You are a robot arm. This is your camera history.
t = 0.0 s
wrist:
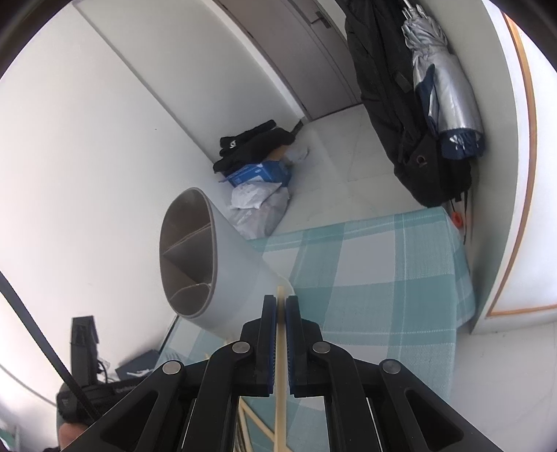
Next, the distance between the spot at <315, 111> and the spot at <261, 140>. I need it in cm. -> 131.3 cm
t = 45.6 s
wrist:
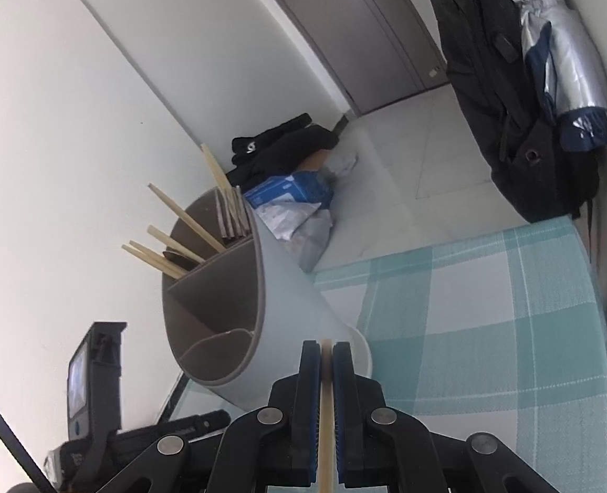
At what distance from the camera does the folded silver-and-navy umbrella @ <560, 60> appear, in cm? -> 18.5 cm
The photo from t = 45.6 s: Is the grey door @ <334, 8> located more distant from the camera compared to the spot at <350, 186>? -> yes
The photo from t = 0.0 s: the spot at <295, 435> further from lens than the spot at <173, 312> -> no
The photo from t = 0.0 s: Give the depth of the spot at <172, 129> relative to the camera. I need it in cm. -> 116.2 cm
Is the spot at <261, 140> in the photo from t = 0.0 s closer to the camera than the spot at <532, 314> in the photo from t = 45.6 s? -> no
